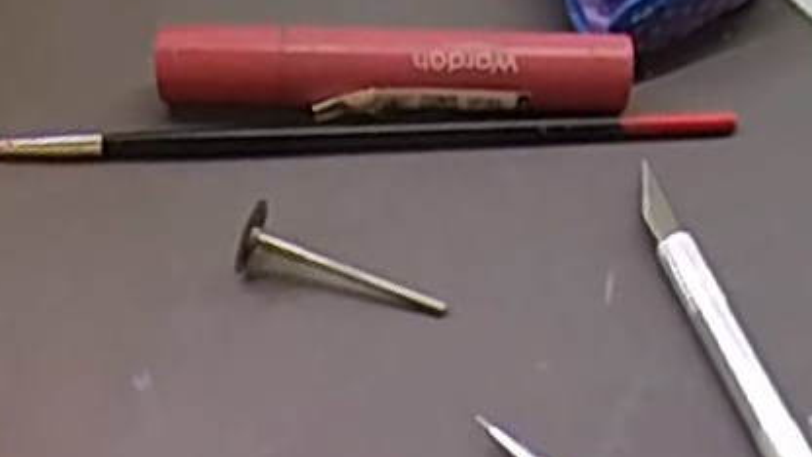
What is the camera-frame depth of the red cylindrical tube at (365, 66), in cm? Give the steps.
Edge pixels: (152, 66), (636, 72)
True span across the view ≈ 10.9 cm
Apparent span = sqrt((636 - 152)^2 + (72 - 66)^2) = 484 px
Focal length ≈ 1320 px
Distance = focal length * true span / apparent span = 1320 * 10.9 / 484 = 29.7 cm
